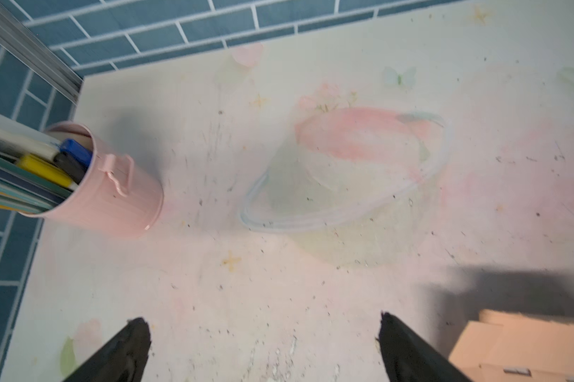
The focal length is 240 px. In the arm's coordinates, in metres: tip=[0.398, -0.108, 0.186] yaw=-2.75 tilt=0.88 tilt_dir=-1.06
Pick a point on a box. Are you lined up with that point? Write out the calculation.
Box: pixel (509, 347)
Spot straight below the gripper: (288, 302)
Gap right in the picture: about 0.190 m
Gap up in the picture: about -0.033 m
Picture right, in the arm's axes = (cos(yaw), sin(yaw)) = (cos(-2.75), sin(-2.75)) = (-0.924, -0.382)
Picture up, in the arm's axes = (-sin(yaw), cos(yaw)) = (0.382, -0.924)
Move = gap right * picture right + gap up * picture up = 0.190 * (-0.924, -0.382) + (-0.033) * (0.382, -0.924) = (-0.188, -0.042) m
New position = tip + move = (0.398, -0.108) + (-0.188, -0.042) = (0.210, -0.150) m
Distance to move = sqrt((-0.188)^2 + (-0.042)^2) = 0.193 m
Lined up (within 0.02 m)? 0.193 >= 0.02, so no
